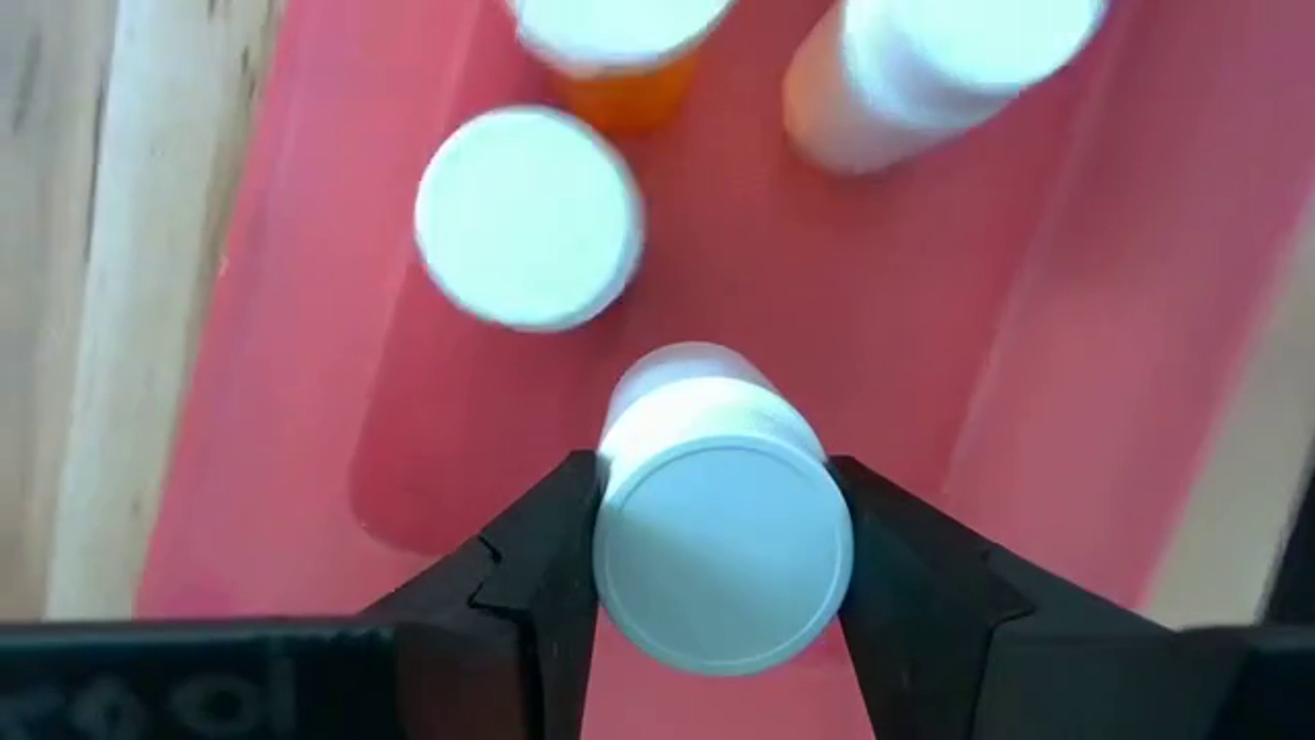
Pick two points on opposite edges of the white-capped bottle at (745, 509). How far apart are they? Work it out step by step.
True span ~ 3.4 cm
Opposite edges: (598, 509), (847, 509)
Apparent span = 847 - 598 = 249 px
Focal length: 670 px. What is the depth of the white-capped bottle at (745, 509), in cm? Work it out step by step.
Distance = focal length * true span / apparent span = 670 * 3.4 / 249 = 9.1 cm
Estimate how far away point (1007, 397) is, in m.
0.20
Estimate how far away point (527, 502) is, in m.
0.09
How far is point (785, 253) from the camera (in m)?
0.19
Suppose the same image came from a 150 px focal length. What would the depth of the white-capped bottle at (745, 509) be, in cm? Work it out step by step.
Distance = focal length * true span / apparent span = 150 * 3.4 / 249 = 2.0 cm
